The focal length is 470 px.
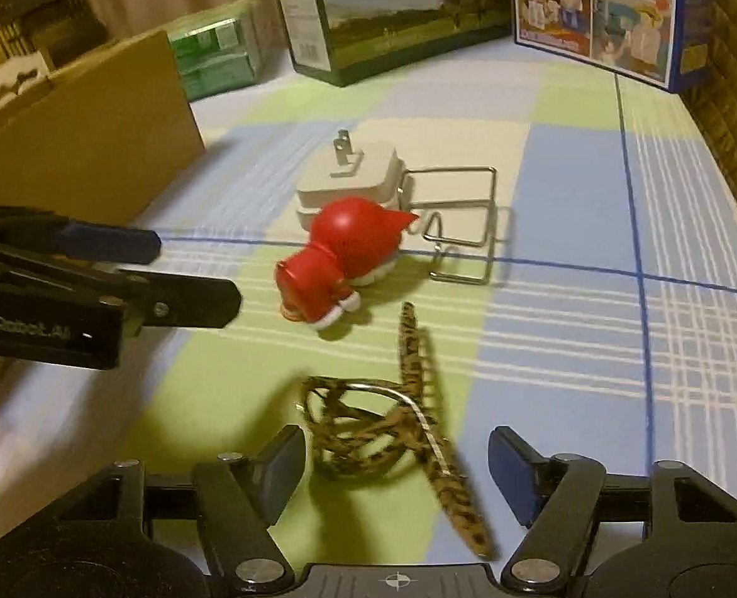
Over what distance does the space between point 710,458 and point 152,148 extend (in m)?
0.428

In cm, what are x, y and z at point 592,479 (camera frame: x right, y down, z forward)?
(4.3, 3.5, 7.9)

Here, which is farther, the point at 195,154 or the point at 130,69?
the point at 195,154

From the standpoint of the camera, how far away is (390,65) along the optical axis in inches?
19.11

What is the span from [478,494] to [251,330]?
0.138 m

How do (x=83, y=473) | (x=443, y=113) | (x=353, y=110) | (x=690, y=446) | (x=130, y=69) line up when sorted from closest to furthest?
(x=690, y=446), (x=83, y=473), (x=130, y=69), (x=443, y=113), (x=353, y=110)

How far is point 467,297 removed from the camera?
0.225 meters

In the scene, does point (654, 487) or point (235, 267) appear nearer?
point (654, 487)

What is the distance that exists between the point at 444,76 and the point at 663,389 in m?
0.394

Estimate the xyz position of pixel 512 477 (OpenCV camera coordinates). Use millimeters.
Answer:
(35, 43, 105)

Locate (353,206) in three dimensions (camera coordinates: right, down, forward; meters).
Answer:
(-0.007, -0.044, 0.222)

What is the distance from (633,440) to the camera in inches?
6.06

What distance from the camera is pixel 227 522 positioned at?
0.226ft

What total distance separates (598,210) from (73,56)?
2088 millimetres

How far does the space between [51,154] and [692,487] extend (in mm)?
371

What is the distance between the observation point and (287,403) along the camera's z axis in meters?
0.199

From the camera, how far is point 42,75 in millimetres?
1224

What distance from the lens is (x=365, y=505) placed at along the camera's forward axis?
15.9cm

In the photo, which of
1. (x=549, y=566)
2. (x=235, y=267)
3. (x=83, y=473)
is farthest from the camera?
(x=235, y=267)

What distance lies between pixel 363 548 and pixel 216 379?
110mm

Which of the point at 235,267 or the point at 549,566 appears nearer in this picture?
the point at 549,566

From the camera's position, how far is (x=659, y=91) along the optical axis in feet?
1.224

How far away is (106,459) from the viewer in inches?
7.53
